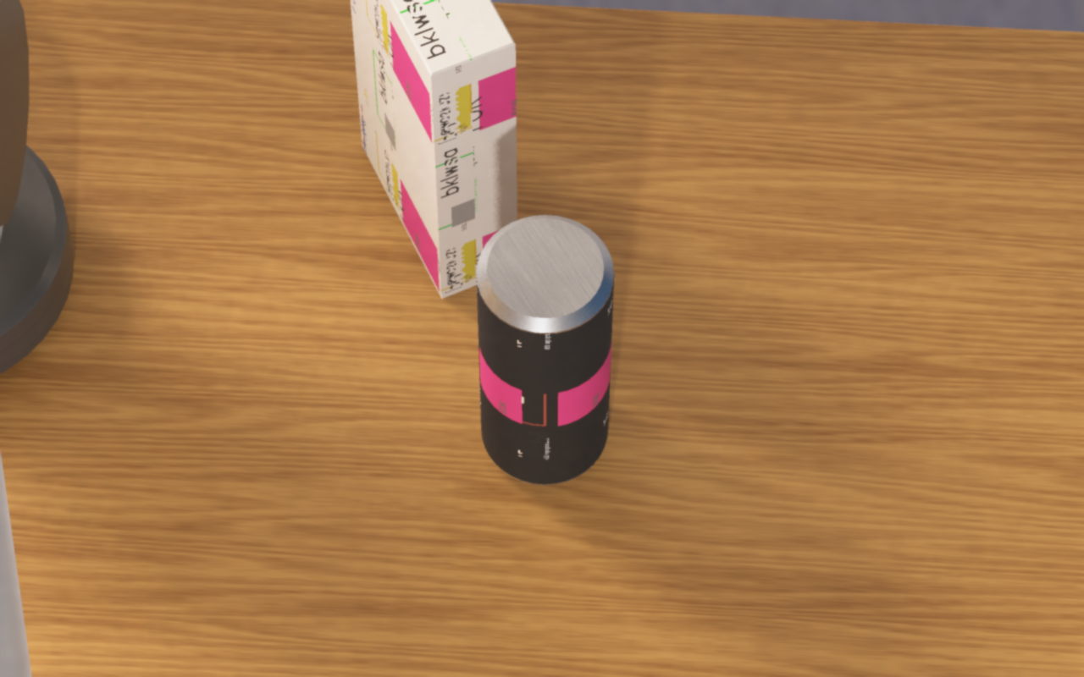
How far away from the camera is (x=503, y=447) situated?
1.384 metres

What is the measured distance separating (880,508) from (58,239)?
362 millimetres

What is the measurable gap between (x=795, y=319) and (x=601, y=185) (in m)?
0.106

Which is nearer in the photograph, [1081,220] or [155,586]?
[155,586]

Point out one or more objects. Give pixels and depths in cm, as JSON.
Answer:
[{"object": "box", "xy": [440, 124], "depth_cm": 133.5}]

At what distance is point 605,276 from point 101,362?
0.252m

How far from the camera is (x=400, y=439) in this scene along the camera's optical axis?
1415 mm

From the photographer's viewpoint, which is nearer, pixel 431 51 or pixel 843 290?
pixel 431 51

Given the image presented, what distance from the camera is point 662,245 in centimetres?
146.3

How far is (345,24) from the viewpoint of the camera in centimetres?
152.1

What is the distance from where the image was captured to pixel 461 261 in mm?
1430

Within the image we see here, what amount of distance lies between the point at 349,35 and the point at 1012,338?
12.87 inches

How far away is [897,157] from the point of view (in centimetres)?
148.6

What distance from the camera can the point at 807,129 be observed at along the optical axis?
1.493 metres

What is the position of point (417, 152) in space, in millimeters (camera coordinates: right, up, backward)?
(-51, 76, -1381)

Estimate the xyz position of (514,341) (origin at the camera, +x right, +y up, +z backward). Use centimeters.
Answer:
(-1.1, -0.1, -130.2)

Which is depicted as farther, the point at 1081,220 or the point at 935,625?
the point at 1081,220

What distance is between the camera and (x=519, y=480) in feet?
4.597
